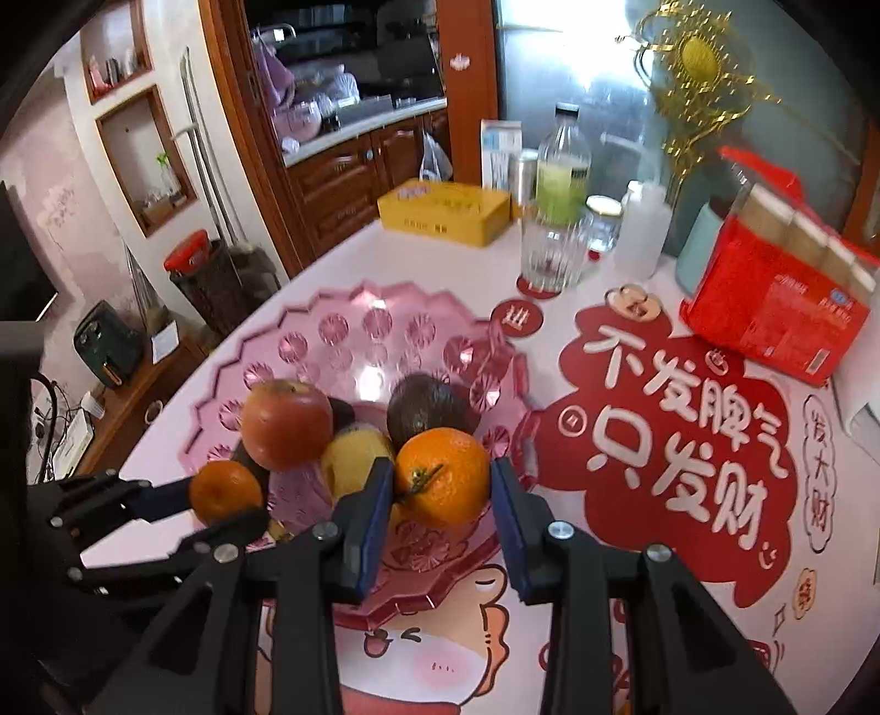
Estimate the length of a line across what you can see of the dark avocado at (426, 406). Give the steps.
True span ≈ 5.5 cm
Edge pixels: (386, 415), (466, 398)
Span in pixels = √((466 − 386)² + (415 − 398)²) = 82 px
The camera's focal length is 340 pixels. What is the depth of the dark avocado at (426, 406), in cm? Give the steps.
Distance = focal length × true span ÷ span in pixels = 340 × 5.5 ÷ 82 = 22.8 cm
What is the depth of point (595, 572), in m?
0.061
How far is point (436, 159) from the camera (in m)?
1.481
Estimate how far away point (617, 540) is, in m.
0.209
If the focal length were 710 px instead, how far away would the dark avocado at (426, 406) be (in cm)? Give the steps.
Distance = focal length × true span ÷ span in pixels = 710 × 5.5 ÷ 82 = 47.6 cm
